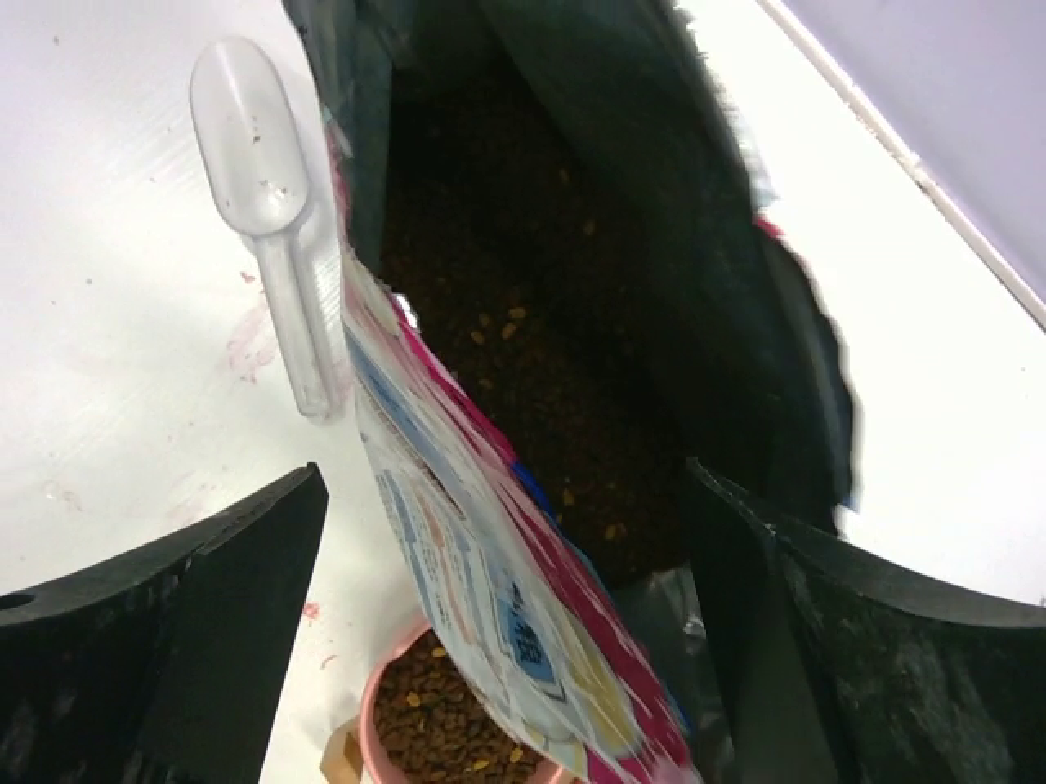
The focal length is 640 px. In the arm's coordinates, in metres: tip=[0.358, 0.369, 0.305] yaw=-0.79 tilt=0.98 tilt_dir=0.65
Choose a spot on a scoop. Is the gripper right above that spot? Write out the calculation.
Scoop: pixel (245, 126)
Spot straight below the gripper: (441, 469)
Gap right in the image ~ -0.130 m
Gap up in the image ~ 0.227 m
Image right, in the arm's axes = (cos(yaw), sin(yaw)) = (cos(-0.79), sin(-0.79)) = (0.704, -0.710)
Image up, in the arm's axes = (-sin(yaw), cos(yaw)) = (0.710, 0.704)
Move = gap right * image right + gap up * image up = -0.130 * (0.704, -0.710) + 0.227 * (0.710, 0.704) = (0.070, 0.252) m
Goal = tip + move = (0.358, 0.369) + (0.070, 0.252) = (0.428, 0.621) m
Distance to move = sqrt(0.070**2 + 0.252**2) = 0.262 m
Lined up (within 0.02 m)? 0.262 >= 0.02, so no
